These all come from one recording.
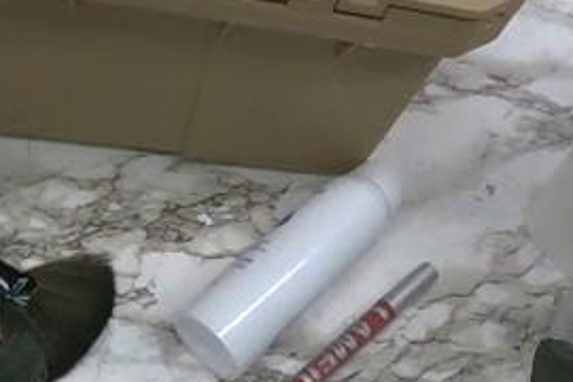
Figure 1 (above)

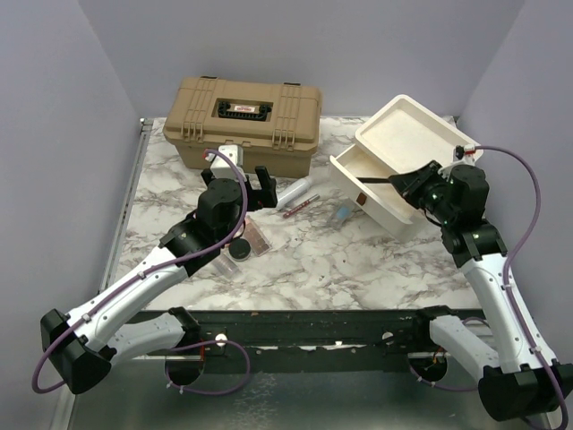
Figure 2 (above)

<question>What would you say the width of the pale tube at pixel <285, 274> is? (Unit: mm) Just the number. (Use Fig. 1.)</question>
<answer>42</answer>
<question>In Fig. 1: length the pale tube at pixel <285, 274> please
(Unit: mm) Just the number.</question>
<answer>153</answer>
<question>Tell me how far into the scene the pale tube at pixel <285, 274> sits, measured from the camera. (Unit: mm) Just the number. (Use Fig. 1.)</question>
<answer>417</answer>
